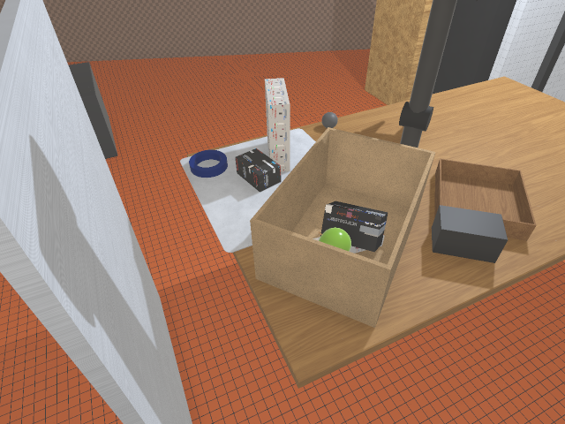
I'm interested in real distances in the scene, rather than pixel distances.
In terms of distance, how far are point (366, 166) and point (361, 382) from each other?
754mm

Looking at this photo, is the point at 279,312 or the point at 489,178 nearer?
the point at 279,312

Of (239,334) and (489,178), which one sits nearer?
(489,178)

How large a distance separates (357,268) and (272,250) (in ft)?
0.546

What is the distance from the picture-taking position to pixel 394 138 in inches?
47.97

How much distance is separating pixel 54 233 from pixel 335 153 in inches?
28.57

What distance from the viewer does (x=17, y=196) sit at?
0.282 metres

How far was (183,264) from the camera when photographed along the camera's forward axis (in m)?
1.648

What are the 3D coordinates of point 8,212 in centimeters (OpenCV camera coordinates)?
(-18.8, 0.0, 25.6)

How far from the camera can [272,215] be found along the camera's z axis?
751mm

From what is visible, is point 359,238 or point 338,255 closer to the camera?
point 338,255

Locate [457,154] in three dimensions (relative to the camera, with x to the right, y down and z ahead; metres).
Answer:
(0.536, -0.177, 1.143)

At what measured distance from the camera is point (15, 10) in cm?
50.6

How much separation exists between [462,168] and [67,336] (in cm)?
101.0

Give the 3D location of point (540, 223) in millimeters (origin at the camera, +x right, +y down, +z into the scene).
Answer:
(629, 29, 910)

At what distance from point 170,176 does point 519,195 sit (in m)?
1.730

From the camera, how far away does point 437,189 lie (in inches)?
38.40

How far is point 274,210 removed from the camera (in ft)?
2.484

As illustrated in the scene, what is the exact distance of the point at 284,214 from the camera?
81.4 cm

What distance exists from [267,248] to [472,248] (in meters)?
0.452

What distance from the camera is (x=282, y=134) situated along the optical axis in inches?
39.46

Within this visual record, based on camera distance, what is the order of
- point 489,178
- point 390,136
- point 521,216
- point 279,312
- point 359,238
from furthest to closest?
point 390,136 > point 489,178 > point 521,216 > point 359,238 > point 279,312

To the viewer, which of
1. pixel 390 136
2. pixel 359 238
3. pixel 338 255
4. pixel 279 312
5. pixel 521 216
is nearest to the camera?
pixel 338 255
